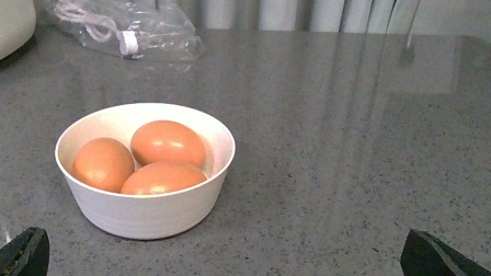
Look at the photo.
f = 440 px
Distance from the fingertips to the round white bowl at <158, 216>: 6.3 in.
